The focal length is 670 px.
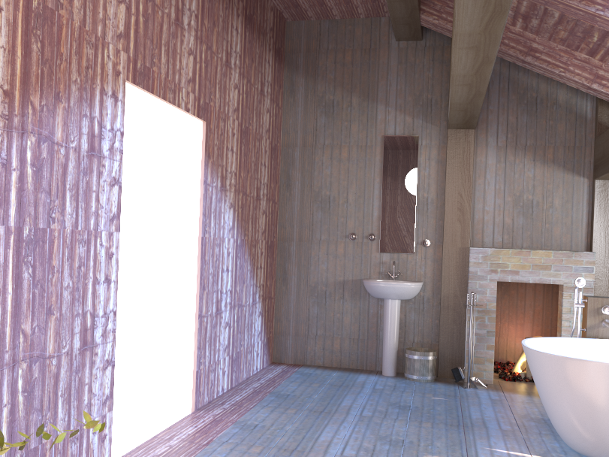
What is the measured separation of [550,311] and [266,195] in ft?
11.7

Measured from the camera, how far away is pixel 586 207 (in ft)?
21.3

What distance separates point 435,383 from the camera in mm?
6309

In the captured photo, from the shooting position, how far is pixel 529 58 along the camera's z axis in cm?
598

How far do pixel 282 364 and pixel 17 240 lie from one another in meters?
4.47

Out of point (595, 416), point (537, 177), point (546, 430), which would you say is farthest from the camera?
point (537, 177)

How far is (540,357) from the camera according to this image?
4205mm

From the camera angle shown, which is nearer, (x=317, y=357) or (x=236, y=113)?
(x=236, y=113)

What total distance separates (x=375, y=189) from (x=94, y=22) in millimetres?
4008

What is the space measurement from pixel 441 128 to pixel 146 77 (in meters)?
3.65

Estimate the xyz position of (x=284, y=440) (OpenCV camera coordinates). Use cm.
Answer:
(-13, 136, 423)

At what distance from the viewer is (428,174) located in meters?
6.81

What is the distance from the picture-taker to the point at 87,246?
337cm

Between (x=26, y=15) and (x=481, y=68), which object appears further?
(x=481, y=68)

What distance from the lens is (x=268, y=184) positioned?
6.67 meters

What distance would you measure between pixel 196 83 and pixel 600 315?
135 inches

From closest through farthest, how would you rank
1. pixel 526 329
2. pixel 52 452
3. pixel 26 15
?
pixel 26 15 < pixel 52 452 < pixel 526 329

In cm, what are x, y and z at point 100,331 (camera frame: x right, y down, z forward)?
(-109, 55, 352)

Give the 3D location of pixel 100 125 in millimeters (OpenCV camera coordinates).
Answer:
(-1069, -540, 3458)

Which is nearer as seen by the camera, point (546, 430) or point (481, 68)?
point (481, 68)

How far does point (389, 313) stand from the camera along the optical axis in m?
6.58

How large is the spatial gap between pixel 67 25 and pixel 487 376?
4973 millimetres

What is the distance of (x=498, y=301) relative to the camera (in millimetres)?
7756
